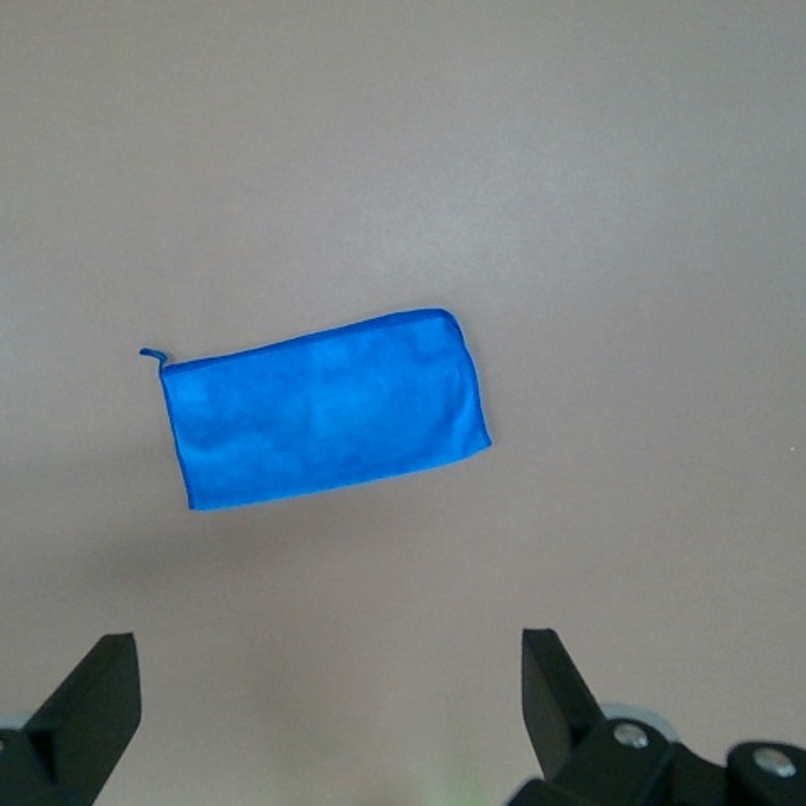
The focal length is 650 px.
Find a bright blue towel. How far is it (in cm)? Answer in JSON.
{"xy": [363, 402], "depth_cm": 62.8}
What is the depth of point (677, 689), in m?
0.673
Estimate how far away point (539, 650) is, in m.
0.136
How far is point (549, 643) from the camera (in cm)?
13.8
